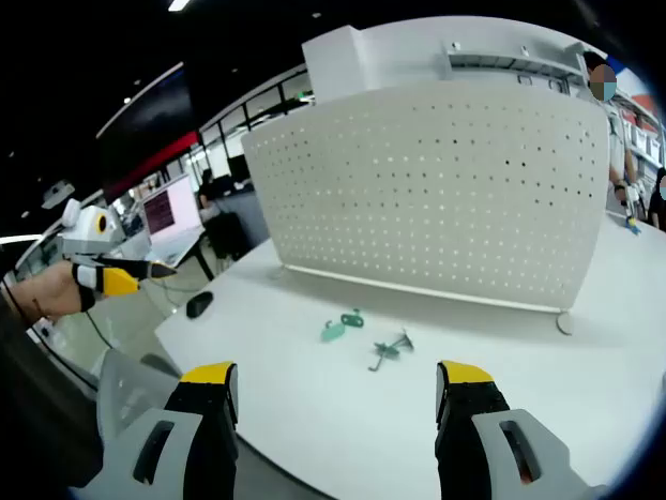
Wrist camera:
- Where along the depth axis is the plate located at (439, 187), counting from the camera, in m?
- Roughly 0.306 m.
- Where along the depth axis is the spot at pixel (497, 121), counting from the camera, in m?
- Roughly 0.207 m.
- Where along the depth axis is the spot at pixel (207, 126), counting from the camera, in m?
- Roughly 4.518 m.
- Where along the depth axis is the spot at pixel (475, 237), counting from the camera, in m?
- Roughly 0.309 m.
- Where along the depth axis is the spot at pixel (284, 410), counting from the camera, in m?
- Roughly 0.260 m.
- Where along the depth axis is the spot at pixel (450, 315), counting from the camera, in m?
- Roughly 0.351 m.
